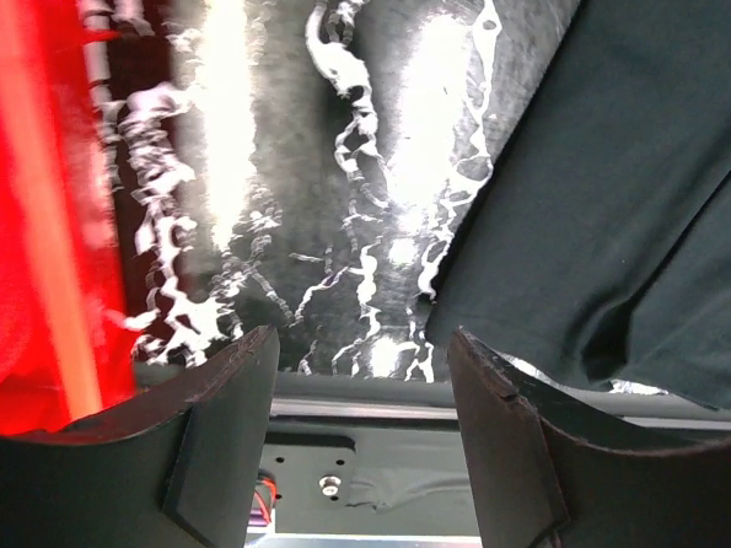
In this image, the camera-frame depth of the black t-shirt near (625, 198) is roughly 242mm.
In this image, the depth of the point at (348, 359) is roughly 288mm.
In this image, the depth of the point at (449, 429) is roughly 324mm.
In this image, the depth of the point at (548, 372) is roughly 299mm.
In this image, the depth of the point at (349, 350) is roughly 284mm.
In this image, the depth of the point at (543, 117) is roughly 218mm.
